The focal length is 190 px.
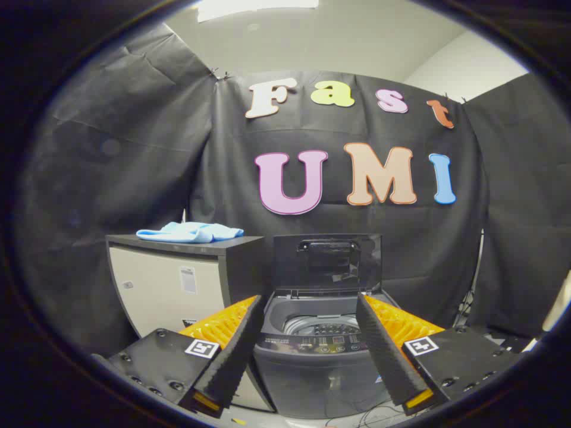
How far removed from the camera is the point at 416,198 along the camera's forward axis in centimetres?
71.4

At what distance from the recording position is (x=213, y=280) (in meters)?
0.276

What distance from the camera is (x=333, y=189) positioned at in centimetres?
76.2

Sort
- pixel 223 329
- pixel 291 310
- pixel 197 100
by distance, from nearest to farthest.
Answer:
pixel 223 329 < pixel 291 310 < pixel 197 100

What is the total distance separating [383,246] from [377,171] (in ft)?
1.201

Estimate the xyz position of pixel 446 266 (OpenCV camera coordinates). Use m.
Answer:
(0.759, 0.286, 0.657)

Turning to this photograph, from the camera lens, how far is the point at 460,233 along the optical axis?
65.5cm

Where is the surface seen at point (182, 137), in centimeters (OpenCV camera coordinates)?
(-44.3, -36.4, 67.2)

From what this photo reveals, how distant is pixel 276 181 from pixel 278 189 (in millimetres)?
38

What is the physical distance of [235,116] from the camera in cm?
83.7

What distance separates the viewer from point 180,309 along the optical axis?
283 millimetres

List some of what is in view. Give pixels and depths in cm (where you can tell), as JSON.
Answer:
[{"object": "washer", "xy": [315, 351], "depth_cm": 26.2}, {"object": "cabinet", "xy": [178, 285], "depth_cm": 28.3}, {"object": "cloth", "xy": [188, 232]}]

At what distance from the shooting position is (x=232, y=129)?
833mm

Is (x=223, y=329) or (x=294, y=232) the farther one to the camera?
(x=294, y=232)

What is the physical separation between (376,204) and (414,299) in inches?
21.87

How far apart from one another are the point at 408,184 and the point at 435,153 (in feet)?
0.952

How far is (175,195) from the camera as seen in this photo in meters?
0.694

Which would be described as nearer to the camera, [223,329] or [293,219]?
[223,329]
